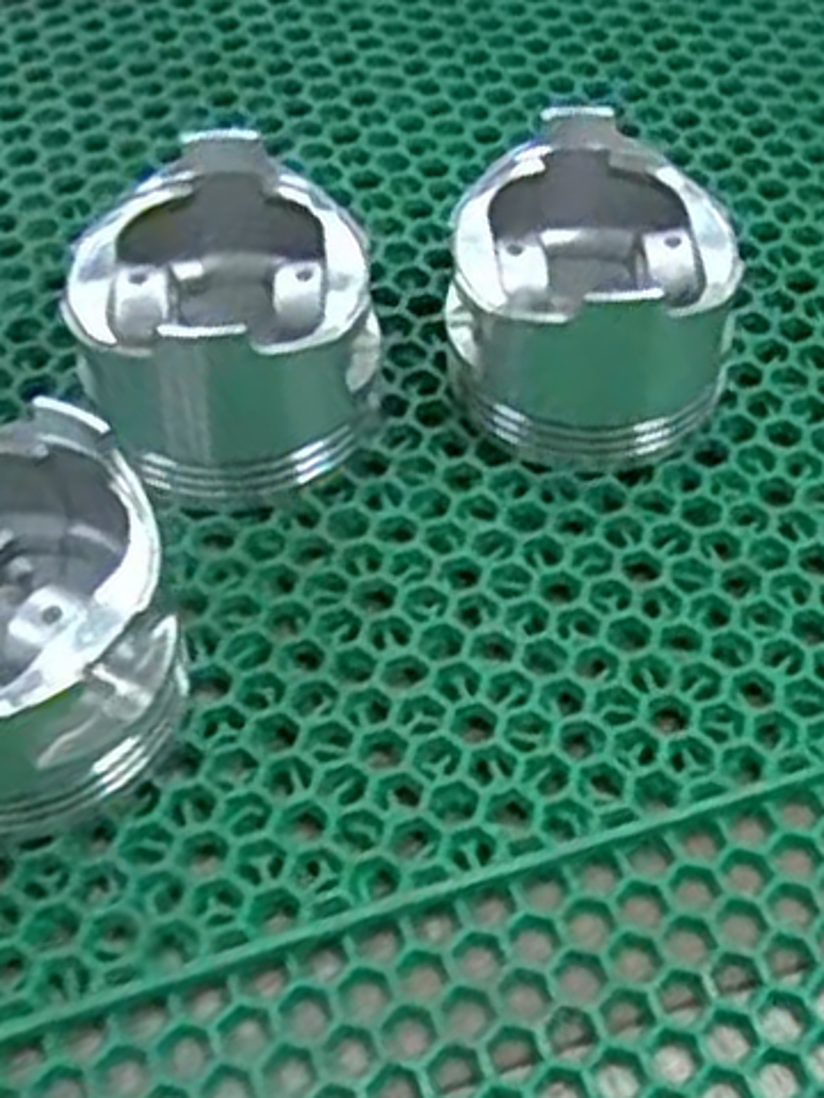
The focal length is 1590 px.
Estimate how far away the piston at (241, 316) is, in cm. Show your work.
Opposite edges: (222, 129), (222, 506)
True size ≈ 9.2 cm
Size in the image = 506 - 129 = 377 px
Depth = focal length · true size / size in the image = 1590 · 9.2 / 377 = 38.8 cm
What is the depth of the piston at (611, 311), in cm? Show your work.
Opposite edges: (593, 105), (593, 471)
True size ≈ 9.3 cm
Size in the image = 471 - 105 = 366 px
Depth = focal length · true size / size in the image = 1590 · 9.3 / 366 = 40.4 cm
